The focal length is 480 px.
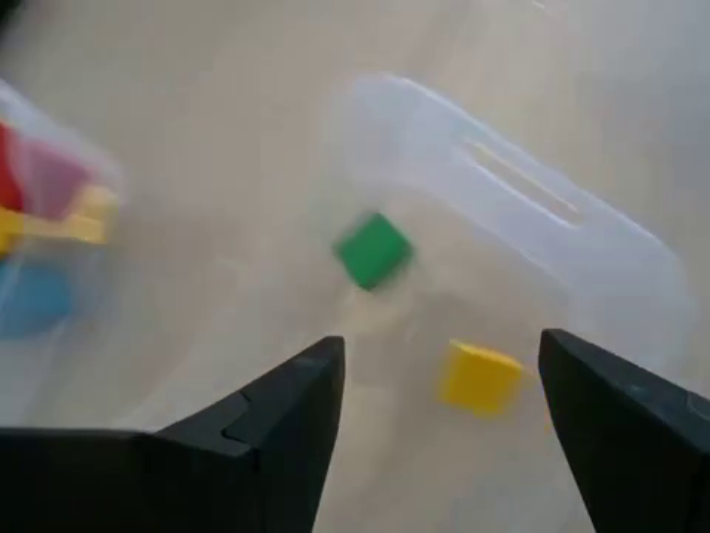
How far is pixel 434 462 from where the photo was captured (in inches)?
9.00

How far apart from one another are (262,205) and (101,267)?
9.3 centimetres

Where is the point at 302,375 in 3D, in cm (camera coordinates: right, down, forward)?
(-0.8, 1.8, 7.9)

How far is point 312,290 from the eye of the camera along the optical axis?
0.24 metres

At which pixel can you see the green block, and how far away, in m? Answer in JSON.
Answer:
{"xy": [374, 250], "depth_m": 0.222}

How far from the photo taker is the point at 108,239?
264 mm

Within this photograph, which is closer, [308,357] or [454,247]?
[308,357]

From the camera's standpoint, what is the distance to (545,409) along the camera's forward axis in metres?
0.22

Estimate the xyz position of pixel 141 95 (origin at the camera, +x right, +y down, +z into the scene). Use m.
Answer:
(-0.118, -0.094, 0.271)

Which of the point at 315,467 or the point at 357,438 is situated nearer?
the point at 315,467

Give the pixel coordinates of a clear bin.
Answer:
[527, 222]

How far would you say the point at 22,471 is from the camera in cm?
3.6

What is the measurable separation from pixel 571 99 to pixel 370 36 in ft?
0.36

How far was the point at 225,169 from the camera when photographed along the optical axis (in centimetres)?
26.0

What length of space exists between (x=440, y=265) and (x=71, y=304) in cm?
19.3

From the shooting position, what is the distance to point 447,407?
22.9 centimetres

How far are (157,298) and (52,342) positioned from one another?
5.9 cm

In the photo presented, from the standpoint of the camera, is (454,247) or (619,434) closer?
(619,434)

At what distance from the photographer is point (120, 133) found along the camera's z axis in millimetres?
271
